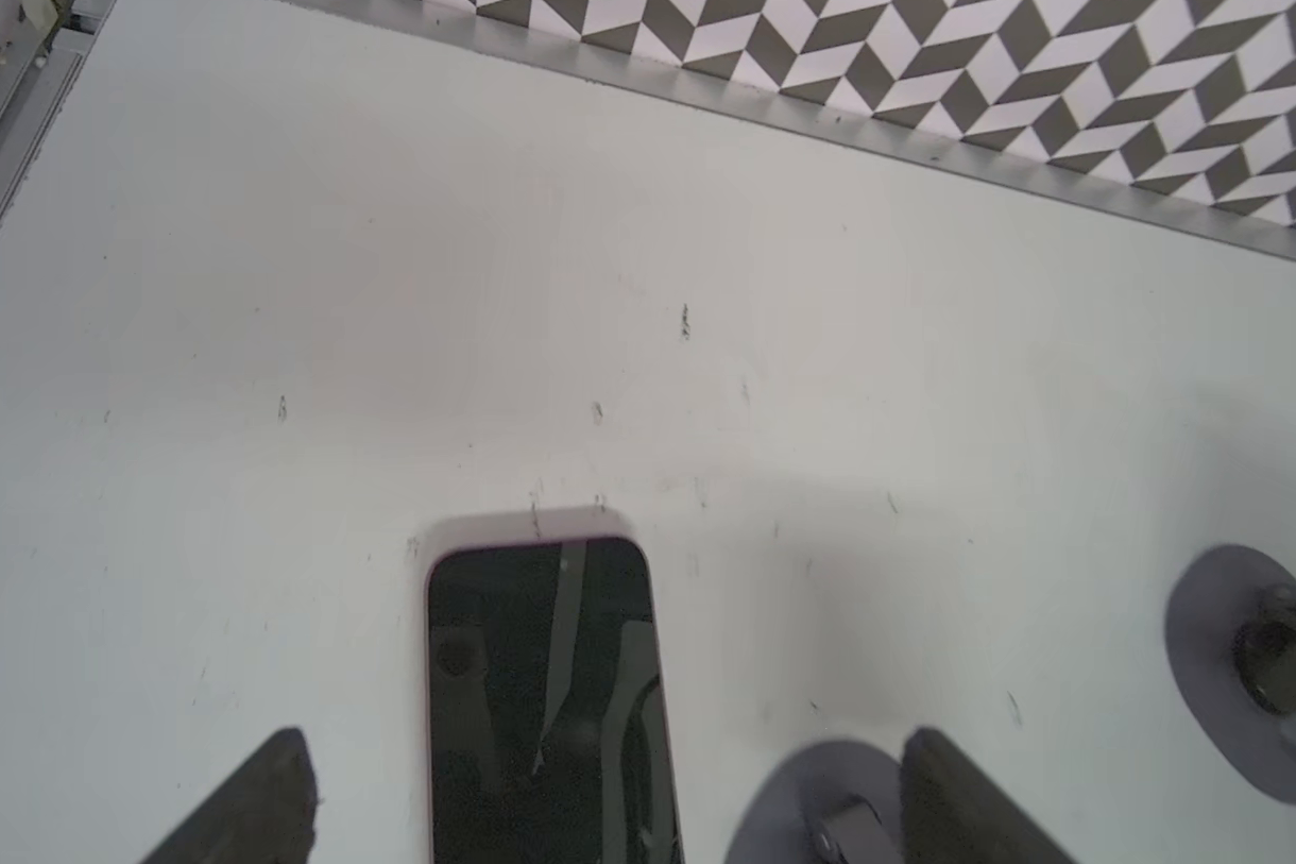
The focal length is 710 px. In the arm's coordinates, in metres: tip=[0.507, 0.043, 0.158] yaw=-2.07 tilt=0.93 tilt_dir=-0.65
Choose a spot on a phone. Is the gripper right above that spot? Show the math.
Phone: at (545, 710)
Where the gripper would land: (483, 722)
Offset right in the picture: about 0.020 m
Offset up in the picture: about 0.004 m
Picture right, in the arm's axes = (cos(yaw), sin(yaw)) = (cos(-2.07), sin(-2.07)) = (-0.479, -0.878)
Picture up, in the arm's axes = (-sin(yaw), cos(yaw)) = (0.878, -0.479)
Move = offset right * picture right + offset up * picture up = 0.020 * (-0.479, -0.878) + 0.004 * (0.878, -0.479) = (-0.006, -0.019) m
Target = tip + move = (0.507, 0.043) + (-0.006, -0.019) = (0.501, 0.024) m
Distance to move = sqrt((-0.006)^2 + (-0.019)^2) = 0.01992 m
Lined up (within 0.02 m)? 0.01992 < 0.02, so yes
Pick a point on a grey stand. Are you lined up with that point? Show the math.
Grey stand: at (771, 809)
Where the gripper would land: (483, 722)
Offset right in the picture: about 0.094 m
Offset up in the picture: about -0.024 m
Picture right, in the arm's axes = (cos(yaw), sin(yaw)) = (cos(-2.07), sin(-2.07)) = (-0.479, -0.878)
Picture up, in the arm's axes = (-sin(yaw), cos(yaw)) = (0.878, -0.479)
Move = offset right * picture right + offset up * picture up = 0.094 * (-0.479, -0.878) + (-0.024) * (0.878, -0.479) = (-0.066, -0.071) m
Target = tip + move = (0.507, 0.043) + (-0.066, -0.071) = (0.441, -0.028) m
Distance to move = sqrt((-0.066)^2 + (-0.071)^2) = 0.097 m
Lined up (within 0.02 m)? 0.097 >= 0.02, so no
